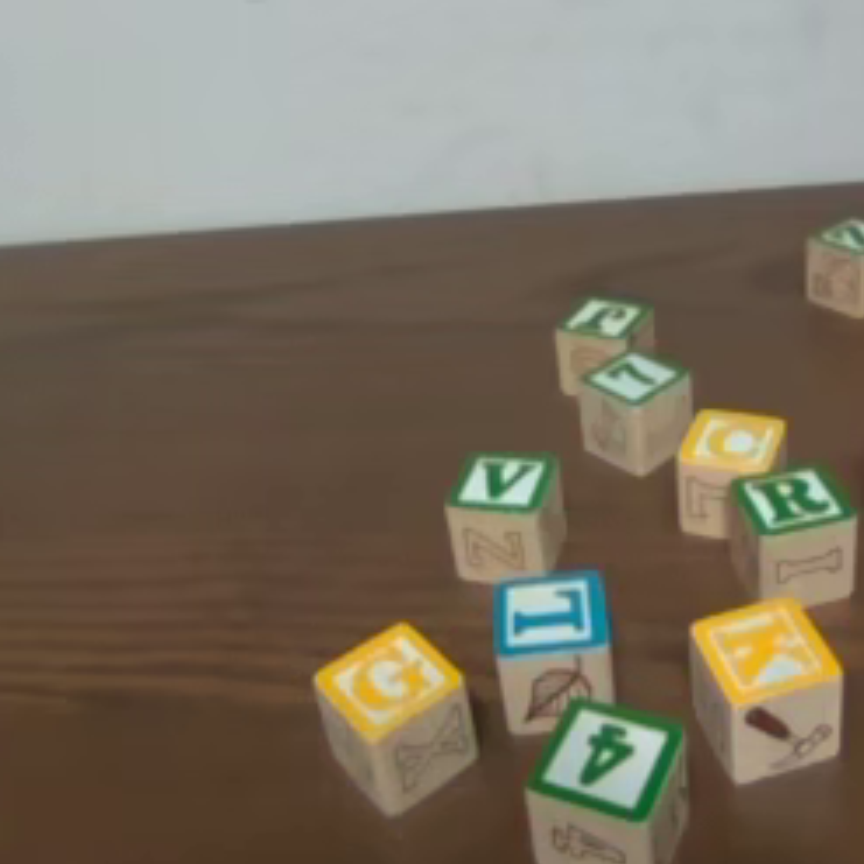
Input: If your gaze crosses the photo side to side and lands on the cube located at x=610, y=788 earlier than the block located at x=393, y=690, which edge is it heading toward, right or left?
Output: left
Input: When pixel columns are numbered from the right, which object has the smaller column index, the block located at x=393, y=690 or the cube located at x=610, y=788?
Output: the cube
